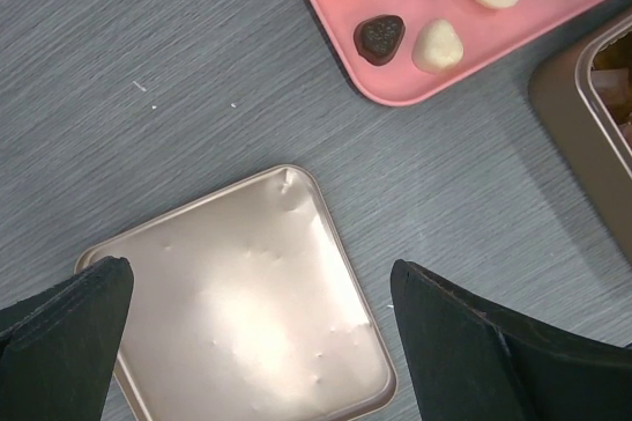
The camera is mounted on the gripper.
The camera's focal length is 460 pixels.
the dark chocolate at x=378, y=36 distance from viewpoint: 28.5cm.
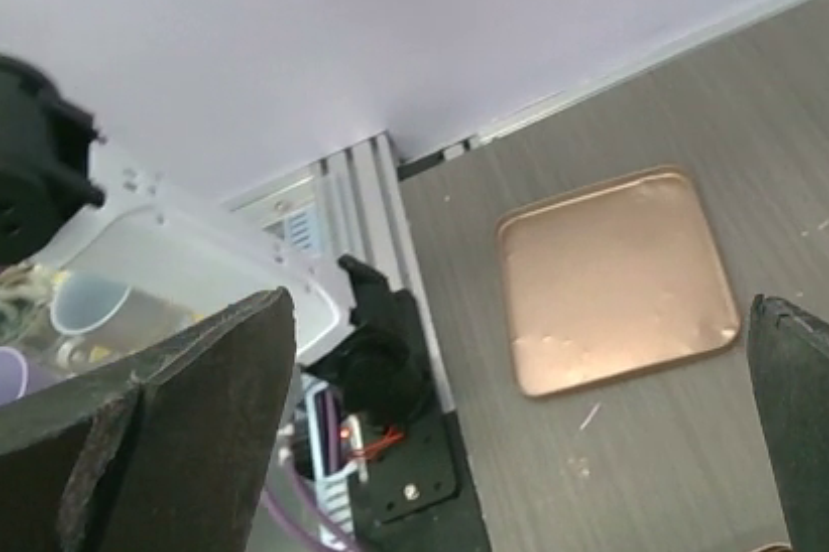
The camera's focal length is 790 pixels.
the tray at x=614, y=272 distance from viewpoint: 66.7cm.
